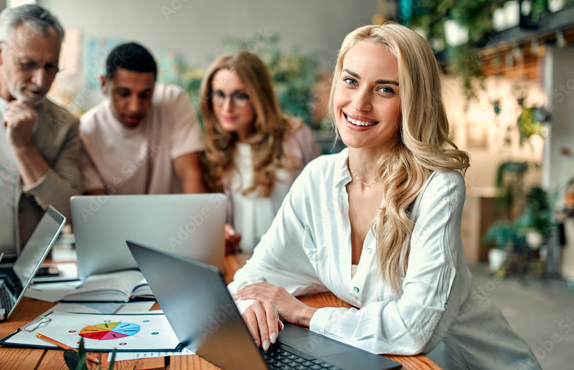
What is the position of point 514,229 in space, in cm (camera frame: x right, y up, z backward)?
(241, -47, -557)

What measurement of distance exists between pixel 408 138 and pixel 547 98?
17.0 ft

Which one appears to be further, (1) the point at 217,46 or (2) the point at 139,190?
(1) the point at 217,46

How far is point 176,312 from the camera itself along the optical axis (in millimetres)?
982

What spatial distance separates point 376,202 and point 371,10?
264 inches

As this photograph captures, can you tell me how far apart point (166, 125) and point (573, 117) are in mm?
5019

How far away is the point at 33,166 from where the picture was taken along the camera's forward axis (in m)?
1.82

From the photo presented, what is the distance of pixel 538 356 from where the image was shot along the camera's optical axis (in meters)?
3.39

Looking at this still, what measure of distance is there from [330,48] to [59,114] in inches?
226

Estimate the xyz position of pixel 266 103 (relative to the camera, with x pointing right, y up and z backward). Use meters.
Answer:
(-0.10, 0.39, -2.53)

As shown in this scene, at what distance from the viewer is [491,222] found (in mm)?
6733

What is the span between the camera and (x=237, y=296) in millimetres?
1257

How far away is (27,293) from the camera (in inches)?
56.2

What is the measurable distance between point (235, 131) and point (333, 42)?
16.9 ft

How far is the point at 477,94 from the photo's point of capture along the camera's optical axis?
5.83 m

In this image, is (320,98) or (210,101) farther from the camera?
(320,98)

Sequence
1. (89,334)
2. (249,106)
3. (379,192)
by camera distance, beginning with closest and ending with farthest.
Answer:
(89,334) → (379,192) → (249,106)

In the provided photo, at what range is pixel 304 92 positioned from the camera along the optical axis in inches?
252

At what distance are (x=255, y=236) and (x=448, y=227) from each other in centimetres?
140

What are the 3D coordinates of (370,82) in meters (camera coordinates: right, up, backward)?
(0.20, 0.25, -1.30)

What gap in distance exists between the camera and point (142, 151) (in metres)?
2.30

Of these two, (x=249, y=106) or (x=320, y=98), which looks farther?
(x=320, y=98)

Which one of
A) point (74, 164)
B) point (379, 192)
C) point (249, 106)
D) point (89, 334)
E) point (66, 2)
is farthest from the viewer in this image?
point (66, 2)
